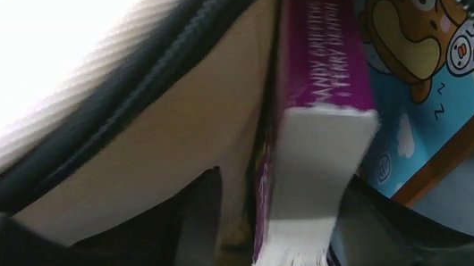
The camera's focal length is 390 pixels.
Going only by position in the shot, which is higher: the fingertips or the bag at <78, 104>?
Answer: The bag at <78, 104>.
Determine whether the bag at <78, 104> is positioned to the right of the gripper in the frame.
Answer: No.
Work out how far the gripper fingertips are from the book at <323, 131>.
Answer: Roughly 6.1 cm.
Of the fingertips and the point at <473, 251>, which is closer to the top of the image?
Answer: The fingertips.
